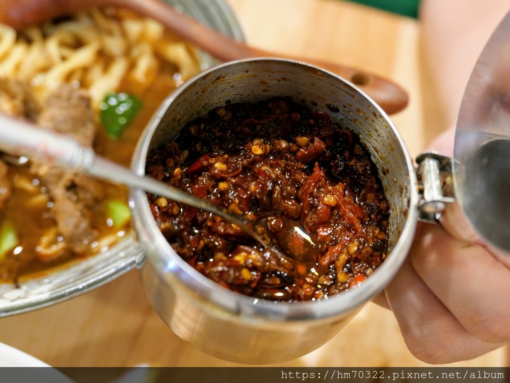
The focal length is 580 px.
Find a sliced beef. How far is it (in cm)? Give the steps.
Location: (70, 183)
Edge pixels: (65, 85), (76, 253)
Apparent size = √((76 − 65)² + (253 − 85)²) = 168 px
Actual size ≈ 6.1 cm
Depth = focal length × actual size / apparent size = 580 × 6.1 / 168 = 21.1 cm
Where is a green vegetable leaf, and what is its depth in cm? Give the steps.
Location: (118, 112)
Edge pixels: (106, 133), (128, 94)
Apparent size = √((128 − 106)² + (133 − 94)²) = 45 px
Actual size ≈ 1.8 cm
Depth = focal length × actual size / apparent size = 580 × 1.8 / 45 = 23.2 cm
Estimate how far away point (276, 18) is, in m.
0.265
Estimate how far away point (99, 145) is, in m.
0.228
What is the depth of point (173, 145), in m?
0.153
